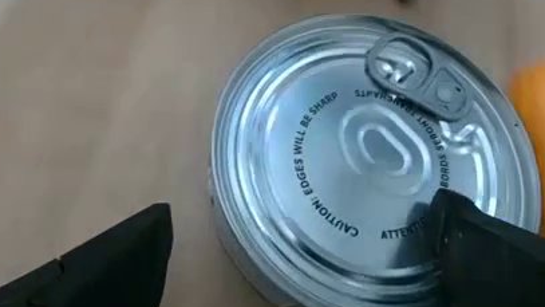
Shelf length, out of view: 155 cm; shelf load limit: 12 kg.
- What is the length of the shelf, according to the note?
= The note gives the shelf's length as 155 cm.
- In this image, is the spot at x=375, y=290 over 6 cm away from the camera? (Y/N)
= Y
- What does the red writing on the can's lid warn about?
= The writing is black, and it warns of sharp edges.
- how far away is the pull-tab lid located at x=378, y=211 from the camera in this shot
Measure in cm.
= 10.5
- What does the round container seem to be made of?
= Shiny metal
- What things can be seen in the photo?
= There is a can with a ring pull, two black gripper fingers, part of an orange object at the right edge and a light brown surface.
